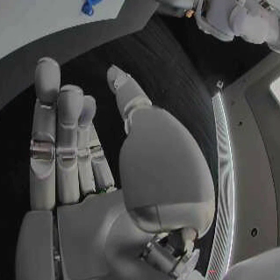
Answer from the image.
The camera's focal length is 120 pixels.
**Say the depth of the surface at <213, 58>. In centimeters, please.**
222 cm

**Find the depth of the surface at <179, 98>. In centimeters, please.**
152 cm

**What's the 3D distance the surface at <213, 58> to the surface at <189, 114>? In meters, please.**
1.69 m

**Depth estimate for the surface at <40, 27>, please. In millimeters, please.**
107 mm

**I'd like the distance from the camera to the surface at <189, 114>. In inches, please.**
62 in

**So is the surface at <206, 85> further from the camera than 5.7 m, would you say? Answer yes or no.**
No

